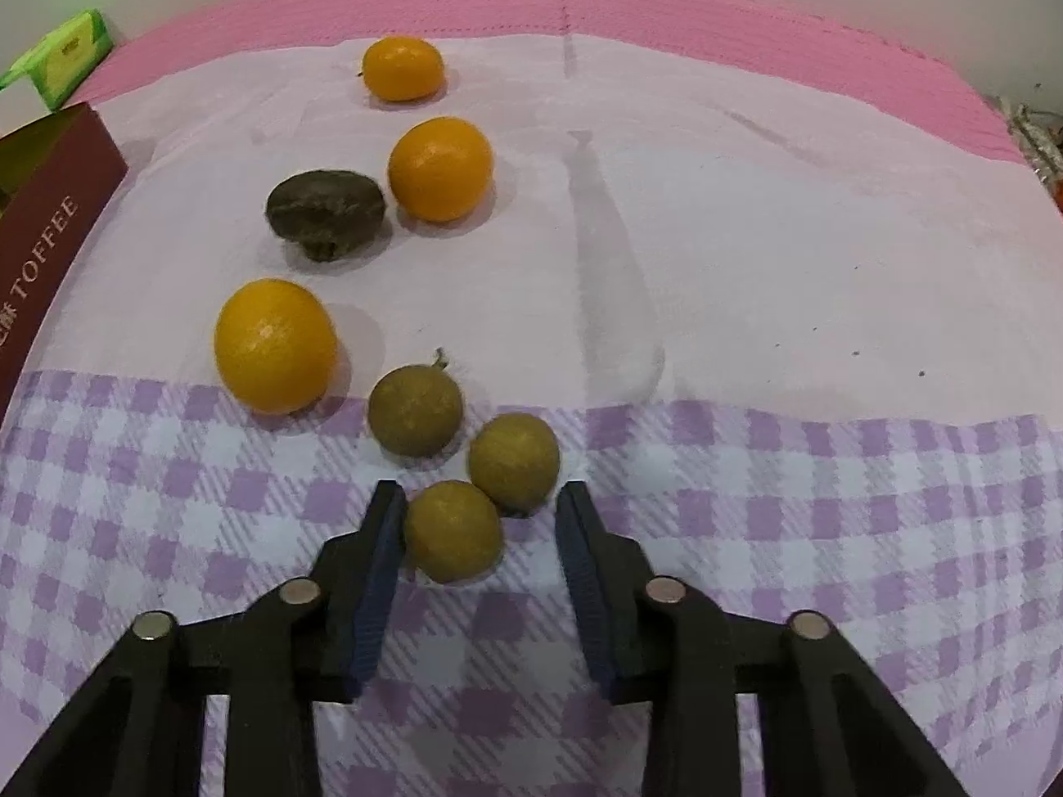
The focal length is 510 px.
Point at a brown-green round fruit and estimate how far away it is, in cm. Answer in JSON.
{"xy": [516, 452], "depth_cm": 11.6}
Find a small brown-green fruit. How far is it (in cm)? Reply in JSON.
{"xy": [416, 407], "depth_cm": 12.5}
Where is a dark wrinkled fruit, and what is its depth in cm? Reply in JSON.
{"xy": [330, 211], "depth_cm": 15.1}
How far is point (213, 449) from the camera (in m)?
0.14
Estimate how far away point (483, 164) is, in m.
0.17
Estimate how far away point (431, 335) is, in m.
0.16
